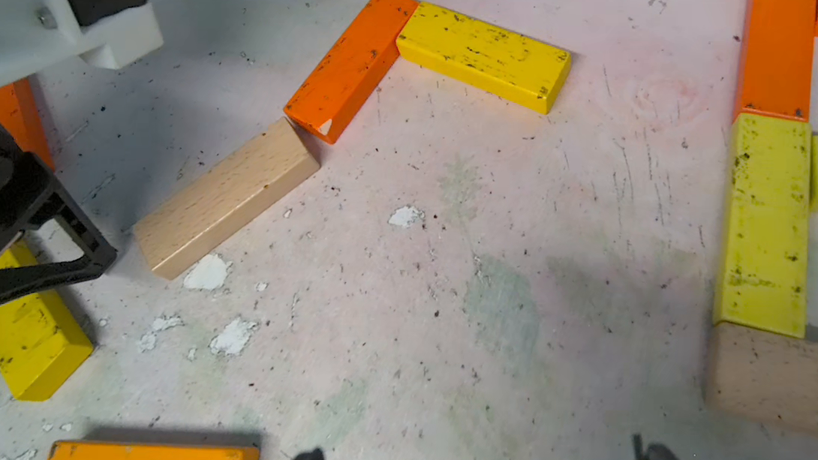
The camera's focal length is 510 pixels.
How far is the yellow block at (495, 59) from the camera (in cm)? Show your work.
Physical size ≈ 9.1 cm
Edges: (406, 25), (561, 85)
Size in pixels = √((561 − 406)² + (85 − 25)²) = 166 px
Distance = focal length × physical size / size in pixels = 510 × 9.1 / 166 = 28.0 cm
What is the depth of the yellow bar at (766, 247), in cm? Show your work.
Physical size ≈ 8.7 cm
Edges: (758, 328), (780, 118)
Size in pixels = √((780 − 758)² + (328 − 118)²) = 211 px
Distance = focal length × physical size / size in pixels = 510 × 8.7 / 211 = 21.0 cm
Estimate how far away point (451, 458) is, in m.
0.20
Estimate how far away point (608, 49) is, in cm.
27.0
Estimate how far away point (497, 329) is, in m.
0.22
